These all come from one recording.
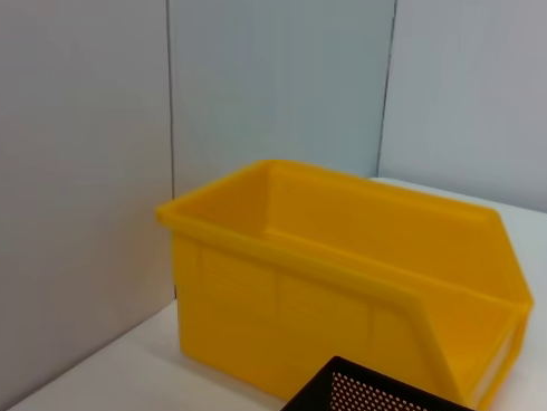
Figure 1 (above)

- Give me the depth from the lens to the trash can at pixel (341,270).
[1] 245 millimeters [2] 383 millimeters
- 2
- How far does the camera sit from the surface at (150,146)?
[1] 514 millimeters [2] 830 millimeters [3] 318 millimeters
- 1
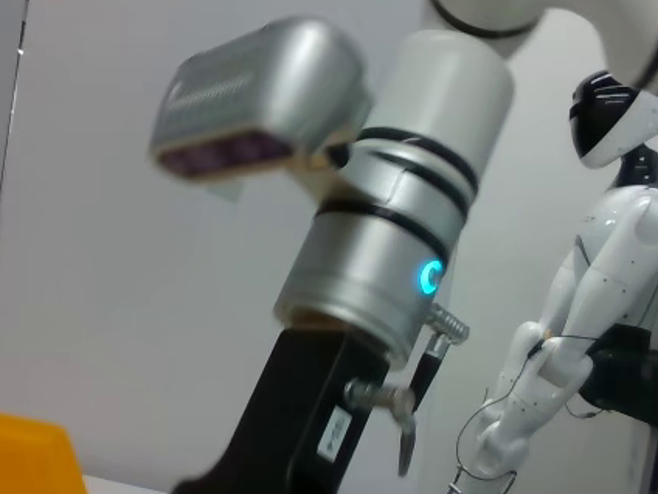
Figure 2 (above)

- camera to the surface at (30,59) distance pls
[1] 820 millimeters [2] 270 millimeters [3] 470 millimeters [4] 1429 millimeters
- 1
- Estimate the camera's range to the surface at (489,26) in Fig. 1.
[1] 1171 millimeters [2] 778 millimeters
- 2
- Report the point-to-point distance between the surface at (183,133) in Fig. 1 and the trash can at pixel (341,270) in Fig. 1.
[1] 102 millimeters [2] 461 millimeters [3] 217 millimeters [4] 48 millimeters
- 3
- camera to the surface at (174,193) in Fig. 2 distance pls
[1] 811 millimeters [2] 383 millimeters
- 1
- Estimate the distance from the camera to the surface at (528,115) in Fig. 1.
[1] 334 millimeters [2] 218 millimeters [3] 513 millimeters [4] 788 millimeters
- 4
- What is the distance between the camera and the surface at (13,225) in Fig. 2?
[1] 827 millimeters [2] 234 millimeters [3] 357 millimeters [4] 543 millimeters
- 1
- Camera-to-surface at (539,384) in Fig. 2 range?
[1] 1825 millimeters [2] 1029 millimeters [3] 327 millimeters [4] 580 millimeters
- 1
